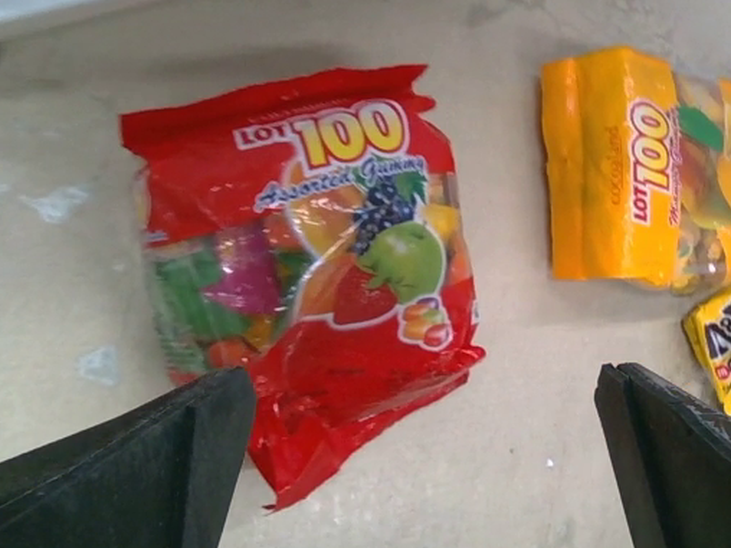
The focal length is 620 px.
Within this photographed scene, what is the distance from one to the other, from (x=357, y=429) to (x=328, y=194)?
129 millimetres

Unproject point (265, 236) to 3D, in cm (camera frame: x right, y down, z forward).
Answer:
(-3.4, -1.3, 22.7)

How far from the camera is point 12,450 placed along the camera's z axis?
266 mm

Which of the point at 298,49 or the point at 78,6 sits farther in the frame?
the point at 298,49

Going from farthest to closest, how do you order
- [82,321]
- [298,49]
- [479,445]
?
[479,445]
[298,49]
[82,321]

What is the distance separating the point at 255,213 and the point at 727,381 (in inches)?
13.92

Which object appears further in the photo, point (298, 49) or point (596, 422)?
point (596, 422)

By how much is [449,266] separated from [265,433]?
4.04 inches

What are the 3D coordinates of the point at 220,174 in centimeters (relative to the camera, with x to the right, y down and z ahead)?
(-5.0, -3.5, 22.7)

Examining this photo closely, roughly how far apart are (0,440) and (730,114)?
1.369 feet

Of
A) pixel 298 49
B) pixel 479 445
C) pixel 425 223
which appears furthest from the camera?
pixel 479 445

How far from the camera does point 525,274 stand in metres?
0.367

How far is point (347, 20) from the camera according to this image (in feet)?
1.079

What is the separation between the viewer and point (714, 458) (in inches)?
3.19

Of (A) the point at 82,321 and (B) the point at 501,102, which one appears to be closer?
(A) the point at 82,321

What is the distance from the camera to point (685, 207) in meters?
0.334

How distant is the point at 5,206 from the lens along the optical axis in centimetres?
26.9

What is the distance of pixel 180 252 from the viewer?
229 mm

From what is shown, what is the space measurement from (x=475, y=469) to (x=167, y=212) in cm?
22.2

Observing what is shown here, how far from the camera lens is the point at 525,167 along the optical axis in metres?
0.371

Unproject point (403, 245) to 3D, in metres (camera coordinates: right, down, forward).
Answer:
(0.016, -0.012, 0.250)

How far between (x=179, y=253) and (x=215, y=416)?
110mm

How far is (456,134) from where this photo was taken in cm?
35.3
